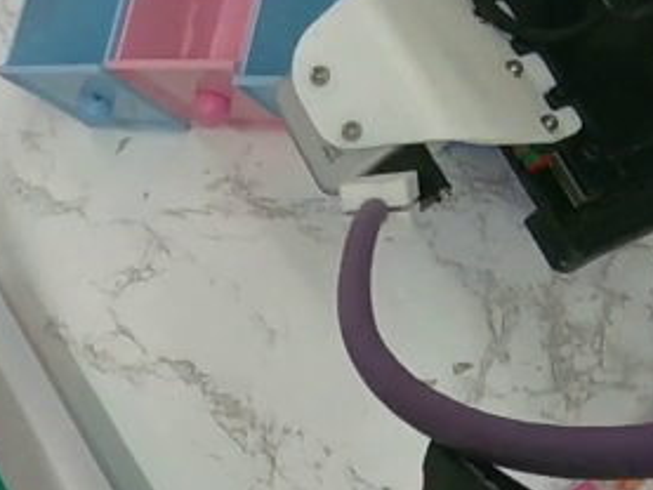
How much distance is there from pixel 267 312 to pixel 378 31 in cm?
22.1

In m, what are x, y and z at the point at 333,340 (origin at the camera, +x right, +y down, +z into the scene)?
(0.003, 0.046, 0.445)

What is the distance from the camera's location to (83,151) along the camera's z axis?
21.30 inches

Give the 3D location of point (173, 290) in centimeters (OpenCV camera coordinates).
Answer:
(-8.2, 2.5, 49.0)

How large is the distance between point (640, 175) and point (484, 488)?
206mm

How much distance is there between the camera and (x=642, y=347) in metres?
0.392

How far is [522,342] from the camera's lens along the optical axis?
41.1 cm

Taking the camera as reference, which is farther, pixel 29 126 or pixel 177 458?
pixel 29 126

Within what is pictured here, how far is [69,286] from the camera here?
51.9cm

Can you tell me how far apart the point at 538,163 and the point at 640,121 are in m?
0.030

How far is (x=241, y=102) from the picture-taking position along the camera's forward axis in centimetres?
46.3

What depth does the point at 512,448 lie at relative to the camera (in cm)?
12.9

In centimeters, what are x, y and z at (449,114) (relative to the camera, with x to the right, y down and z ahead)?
(3.3, -3.5, 26.5)

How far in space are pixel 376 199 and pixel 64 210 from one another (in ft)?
1.034

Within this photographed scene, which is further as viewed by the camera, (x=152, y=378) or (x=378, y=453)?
(x=152, y=378)

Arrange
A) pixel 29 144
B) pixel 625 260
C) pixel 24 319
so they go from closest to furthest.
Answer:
pixel 625 260 → pixel 24 319 → pixel 29 144

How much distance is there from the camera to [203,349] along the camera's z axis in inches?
18.61

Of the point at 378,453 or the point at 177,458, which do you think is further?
the point at 177,458

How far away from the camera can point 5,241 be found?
0.548 metres

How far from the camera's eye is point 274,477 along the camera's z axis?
43.8 centimetres

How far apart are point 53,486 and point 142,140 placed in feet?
0.665

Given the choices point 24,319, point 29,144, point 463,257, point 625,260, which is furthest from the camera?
point 29,144
